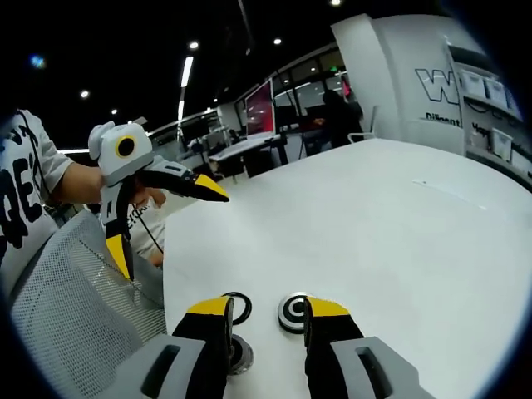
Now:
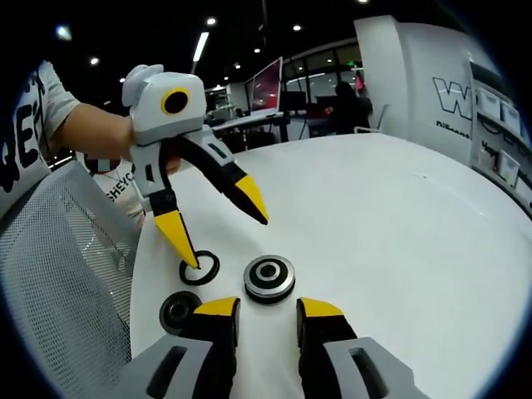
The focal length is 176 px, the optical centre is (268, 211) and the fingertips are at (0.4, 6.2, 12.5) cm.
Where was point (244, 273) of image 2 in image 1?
[278, 308]
